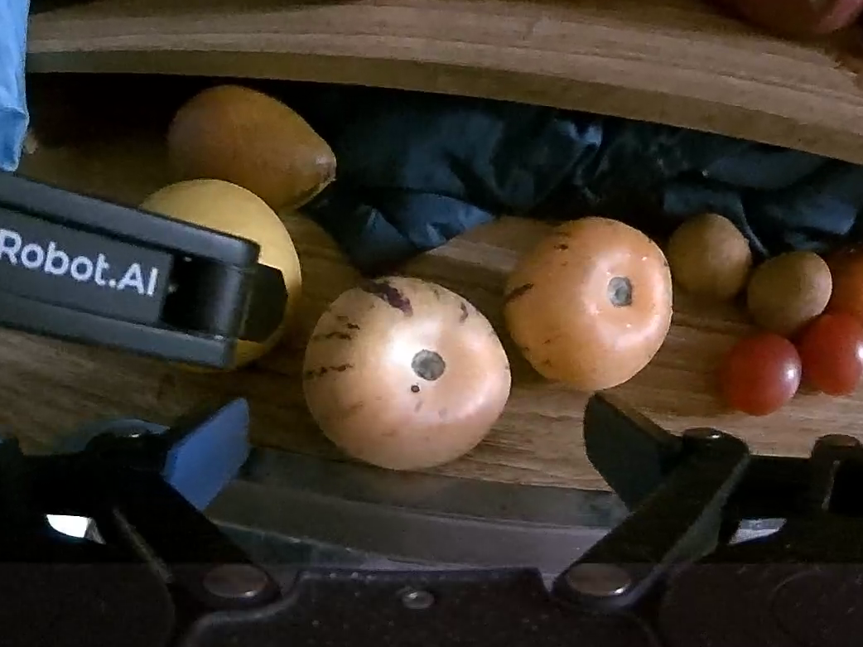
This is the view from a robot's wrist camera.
**Grasp planning: width of the pale purple-streaked round fruit? Answer in millimeters.**
51

**Please tell me whether the pale purple-streaked round fruit or the lemon is farther from the camera.**
lemon

**Not the pixel distance, the real one: how far is the lemon seen at (262, 221) from the raised wooden board seen at (453, 47)? Answer in millimeters.**
77

**From this vantage point, how far off is the raised wooden board? Answer in millimeters.**
180

